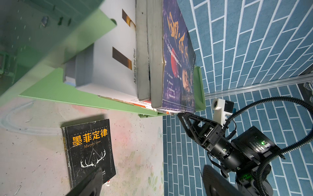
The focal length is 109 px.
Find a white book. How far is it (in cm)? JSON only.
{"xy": [116, 56], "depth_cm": 10.6}
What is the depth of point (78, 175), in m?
0.328
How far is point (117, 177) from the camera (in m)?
0.466
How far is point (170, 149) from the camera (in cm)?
91.3
